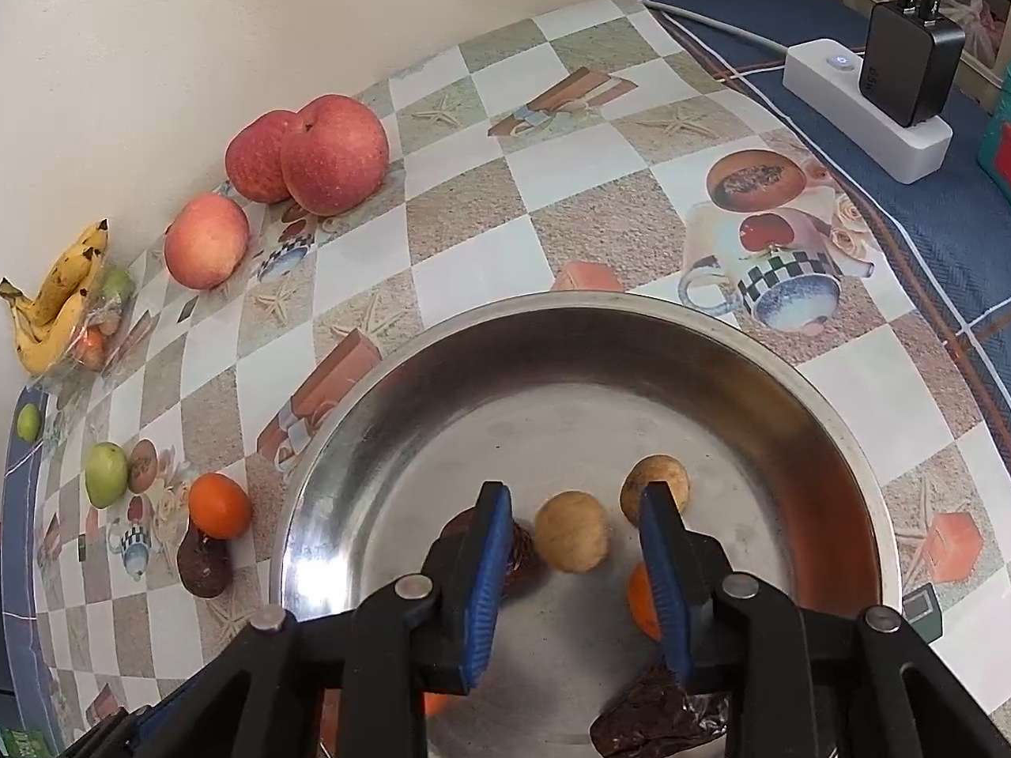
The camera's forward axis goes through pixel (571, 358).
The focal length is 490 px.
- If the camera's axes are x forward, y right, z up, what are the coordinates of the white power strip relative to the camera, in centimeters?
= (23.1, 15.6, 18.6)
